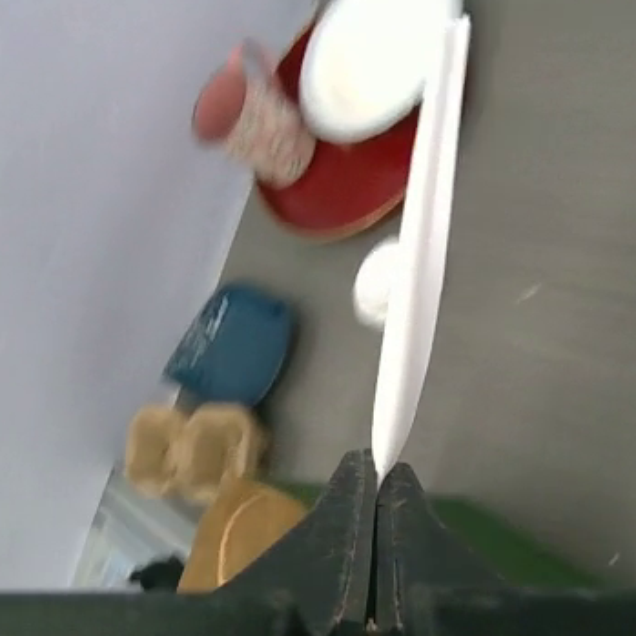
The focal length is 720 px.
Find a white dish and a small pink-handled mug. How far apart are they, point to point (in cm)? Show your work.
White dish: pixel (374, 46), depth ~ 77.4 cm
Small pink-handled mug: pixel (245, 113), depth ~ 74.8 cm
Gap across the image ~ 15.9 cm
Depth gap = 77.4 - 74.8 = 2.6 cm
Distance = sqrt(gap across the image**2 + depth gap**2) = sqrt(15.9**2 + 2.6**2) = 16.1 cm
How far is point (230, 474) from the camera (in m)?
0.803
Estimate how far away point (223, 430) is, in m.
0.792
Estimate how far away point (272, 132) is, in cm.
77.9
